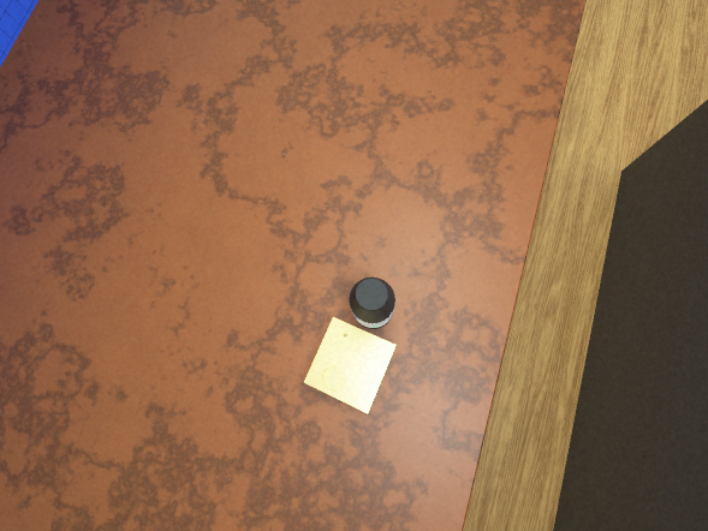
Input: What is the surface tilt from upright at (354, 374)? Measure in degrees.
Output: 90
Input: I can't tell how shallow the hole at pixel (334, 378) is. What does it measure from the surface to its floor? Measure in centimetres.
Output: 0.7
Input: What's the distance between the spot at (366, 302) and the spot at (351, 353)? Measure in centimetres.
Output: 9.7
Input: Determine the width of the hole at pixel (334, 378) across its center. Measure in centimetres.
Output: 2.7
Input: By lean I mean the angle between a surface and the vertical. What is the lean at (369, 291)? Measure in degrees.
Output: 90
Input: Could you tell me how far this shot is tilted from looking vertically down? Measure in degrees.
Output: 14
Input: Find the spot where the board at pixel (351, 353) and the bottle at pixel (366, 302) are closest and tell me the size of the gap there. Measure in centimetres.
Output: 0.4
